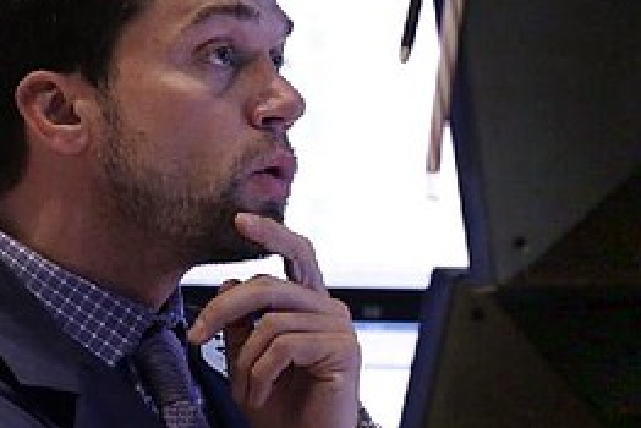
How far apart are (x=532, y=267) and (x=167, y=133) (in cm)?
69

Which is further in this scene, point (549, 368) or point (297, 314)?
point (297, 314)

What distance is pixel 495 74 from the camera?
109 centimetres

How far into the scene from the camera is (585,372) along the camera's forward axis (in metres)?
1.10

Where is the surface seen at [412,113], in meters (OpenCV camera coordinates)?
(0.10, -0.11, 2.61)

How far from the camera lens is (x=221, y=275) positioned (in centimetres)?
257

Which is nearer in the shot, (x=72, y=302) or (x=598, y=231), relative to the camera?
(x=598, y=231)

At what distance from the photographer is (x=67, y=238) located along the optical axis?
71.3 inches

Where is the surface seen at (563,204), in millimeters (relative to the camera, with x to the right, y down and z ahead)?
(113, -4, 1094)

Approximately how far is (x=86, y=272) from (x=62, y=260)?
0.02m

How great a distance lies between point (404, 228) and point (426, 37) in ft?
0.75

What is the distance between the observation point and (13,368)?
5.48 ft

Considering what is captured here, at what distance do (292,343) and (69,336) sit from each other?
177mm

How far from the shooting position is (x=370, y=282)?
259 centimetres

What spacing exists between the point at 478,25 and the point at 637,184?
0.11 m

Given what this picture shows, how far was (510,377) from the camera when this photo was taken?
1.09 m

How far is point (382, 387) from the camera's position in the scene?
2.58m

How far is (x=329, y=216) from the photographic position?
2.59 m

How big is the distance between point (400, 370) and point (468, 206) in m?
1.49

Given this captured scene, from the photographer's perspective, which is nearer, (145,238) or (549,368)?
(549,368)

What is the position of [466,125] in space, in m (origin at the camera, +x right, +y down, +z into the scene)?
(0.07, -0.04, 1.09)
